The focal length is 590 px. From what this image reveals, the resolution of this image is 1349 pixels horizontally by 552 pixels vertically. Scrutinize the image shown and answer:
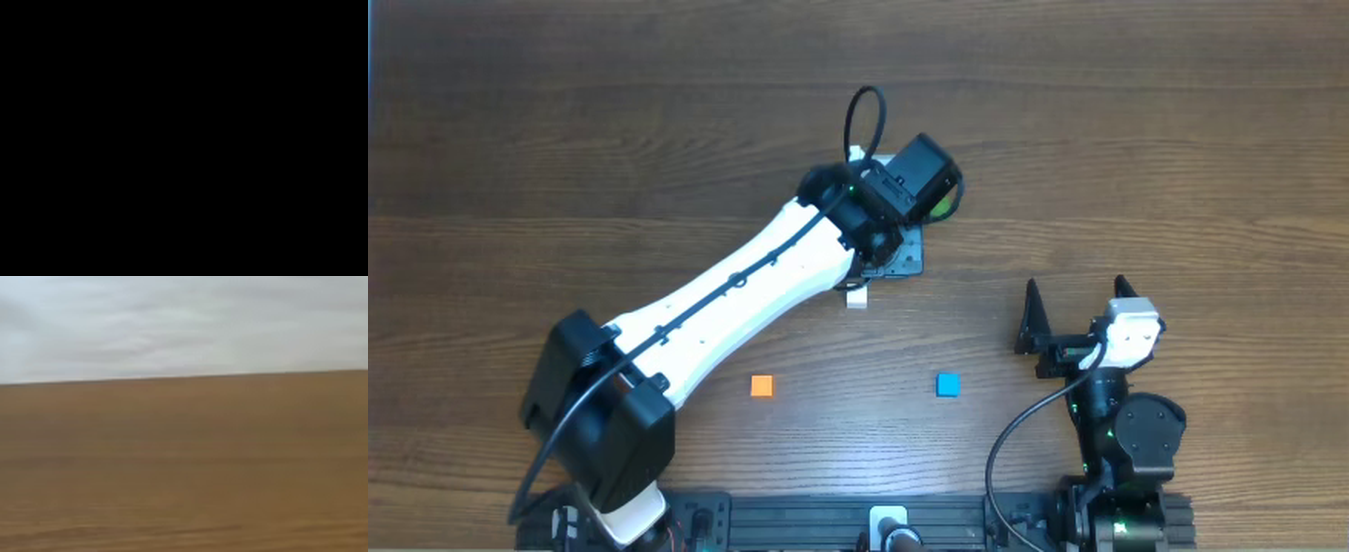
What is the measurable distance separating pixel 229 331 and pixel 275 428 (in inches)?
5.33

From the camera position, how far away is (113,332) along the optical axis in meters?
0.619

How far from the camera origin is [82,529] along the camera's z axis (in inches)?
15.91

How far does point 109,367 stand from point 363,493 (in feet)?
0.994

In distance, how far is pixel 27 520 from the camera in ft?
1.352

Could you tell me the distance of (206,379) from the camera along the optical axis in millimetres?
638

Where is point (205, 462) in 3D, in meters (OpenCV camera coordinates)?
(0.015, 0.040, 0.486)

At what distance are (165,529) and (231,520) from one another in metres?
0.047

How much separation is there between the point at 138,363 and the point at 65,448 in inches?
6.34

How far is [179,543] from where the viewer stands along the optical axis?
39.1 cm

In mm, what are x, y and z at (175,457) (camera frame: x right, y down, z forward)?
(-8, 37, 495)

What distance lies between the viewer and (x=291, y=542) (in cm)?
39.6

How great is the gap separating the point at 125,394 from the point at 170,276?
0.399 feet

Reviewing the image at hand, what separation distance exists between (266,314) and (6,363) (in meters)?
0.274

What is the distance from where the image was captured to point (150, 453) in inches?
19.63

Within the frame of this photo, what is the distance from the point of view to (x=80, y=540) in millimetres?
393

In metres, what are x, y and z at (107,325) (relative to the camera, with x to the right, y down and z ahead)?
(-0.081, -0.090, 0.616)

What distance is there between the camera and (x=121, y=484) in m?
0.458
